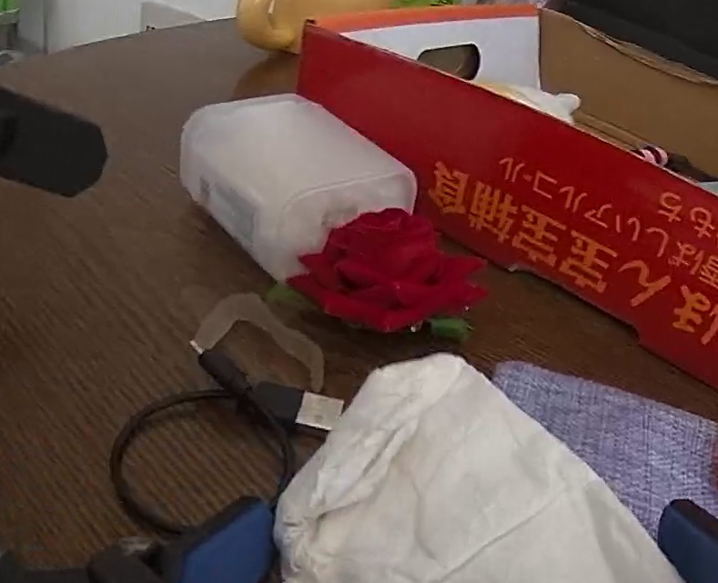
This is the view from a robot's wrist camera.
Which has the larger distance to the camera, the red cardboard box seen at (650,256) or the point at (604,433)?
the red cardboard box seen at (650,256)
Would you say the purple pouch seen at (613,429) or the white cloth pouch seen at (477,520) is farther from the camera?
the purple pouch
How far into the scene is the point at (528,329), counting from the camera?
0.242 meters
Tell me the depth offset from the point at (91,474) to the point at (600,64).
0.257 meters
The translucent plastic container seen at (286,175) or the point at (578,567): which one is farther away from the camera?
the translucent plastic container seen at (286,175)
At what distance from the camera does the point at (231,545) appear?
0.116 meters
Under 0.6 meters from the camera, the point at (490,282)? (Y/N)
Y
